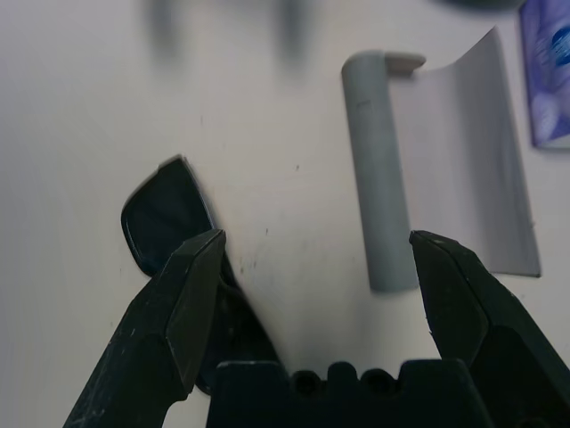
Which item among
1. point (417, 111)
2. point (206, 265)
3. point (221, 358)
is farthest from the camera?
point (417, 111)

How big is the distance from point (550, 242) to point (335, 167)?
181 millimetres

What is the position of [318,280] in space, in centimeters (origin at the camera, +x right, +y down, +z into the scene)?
(2.2, 4.4, 22.0)

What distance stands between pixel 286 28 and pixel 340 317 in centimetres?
19.4

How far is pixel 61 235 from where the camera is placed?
0.189m

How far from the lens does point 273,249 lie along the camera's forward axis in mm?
216

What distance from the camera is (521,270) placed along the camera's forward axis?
0.206m

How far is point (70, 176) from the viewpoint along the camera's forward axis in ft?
0.634

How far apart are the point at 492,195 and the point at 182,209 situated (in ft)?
0.632

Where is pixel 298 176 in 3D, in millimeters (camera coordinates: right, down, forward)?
(10, -22, 225)

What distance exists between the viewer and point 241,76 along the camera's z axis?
223 mm

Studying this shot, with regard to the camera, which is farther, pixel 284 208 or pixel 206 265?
pixel 284 208

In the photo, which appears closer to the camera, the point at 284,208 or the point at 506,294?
the point at 506,294

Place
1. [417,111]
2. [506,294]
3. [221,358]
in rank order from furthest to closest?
[417,111], [221,358], [506,294]

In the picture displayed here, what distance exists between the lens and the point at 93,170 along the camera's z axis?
19.6 centimetres

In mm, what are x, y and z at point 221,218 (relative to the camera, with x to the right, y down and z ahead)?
(-37, 5, 211)

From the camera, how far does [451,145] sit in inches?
9.67

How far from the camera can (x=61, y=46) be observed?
20.0 cm

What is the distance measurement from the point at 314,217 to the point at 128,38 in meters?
0.158

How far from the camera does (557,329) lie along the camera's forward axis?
0.256 metres

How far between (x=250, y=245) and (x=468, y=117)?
0.169 metres

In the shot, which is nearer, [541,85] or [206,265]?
[206,265]

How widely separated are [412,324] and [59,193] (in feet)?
0.756
